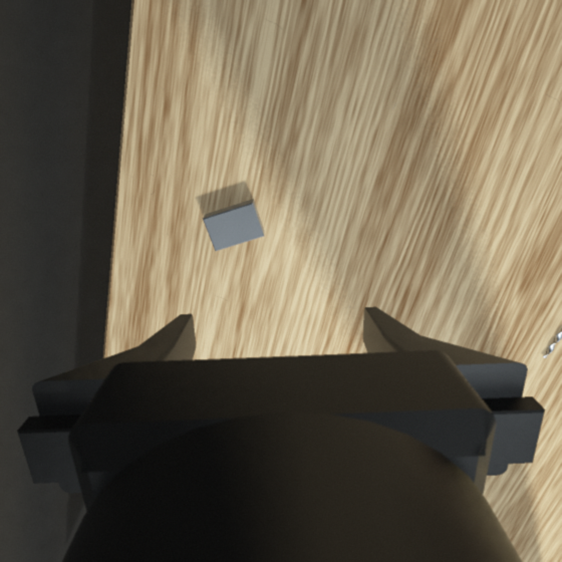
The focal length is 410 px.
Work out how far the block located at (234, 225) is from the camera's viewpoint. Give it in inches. 10.3 in
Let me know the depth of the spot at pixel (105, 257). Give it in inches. 17.0 in
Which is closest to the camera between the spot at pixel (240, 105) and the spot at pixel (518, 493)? The spot at pixel (240, 105)
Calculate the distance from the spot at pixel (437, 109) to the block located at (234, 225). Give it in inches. 5.6 in
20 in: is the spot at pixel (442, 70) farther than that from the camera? No
